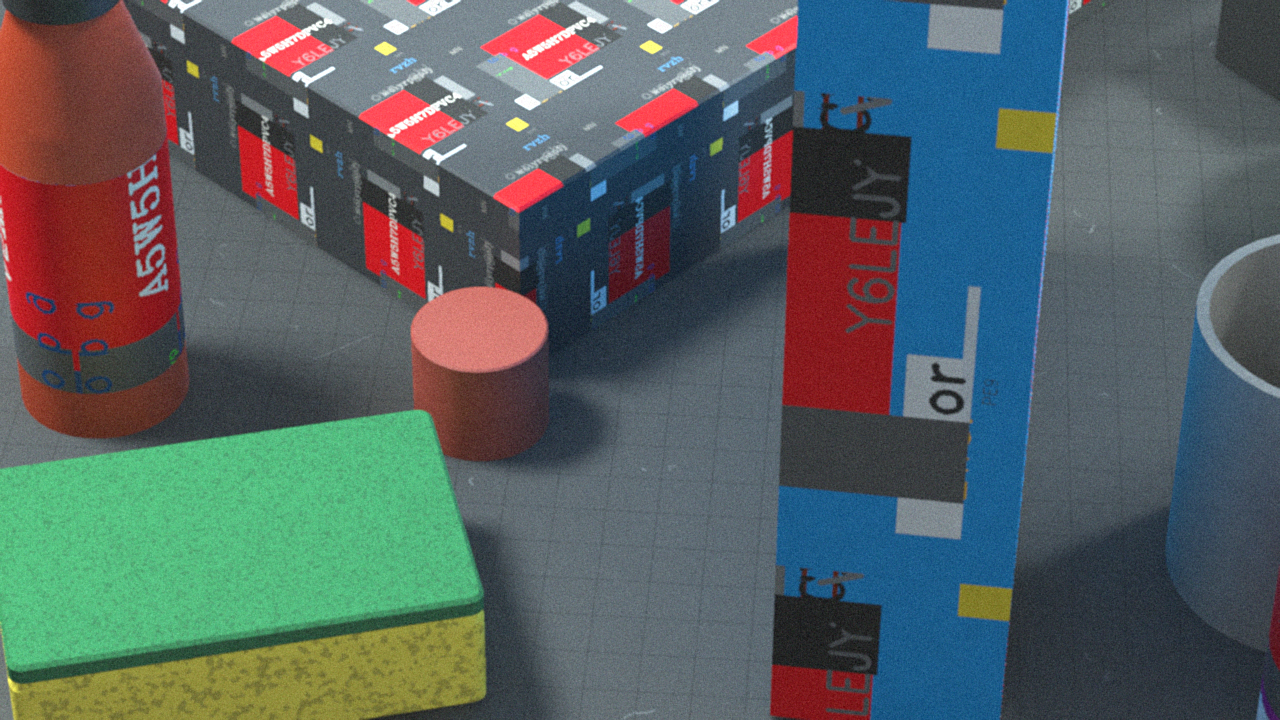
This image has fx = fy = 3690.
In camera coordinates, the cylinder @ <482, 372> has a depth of 36.7 inches.
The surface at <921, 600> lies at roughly 33.4 inches from the camera.
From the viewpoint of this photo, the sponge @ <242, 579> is 34.0 inches away.
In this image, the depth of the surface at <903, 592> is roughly 33.4 inches.
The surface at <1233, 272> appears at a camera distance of 35.2 inches.
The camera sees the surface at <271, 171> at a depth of 40.2 inches.
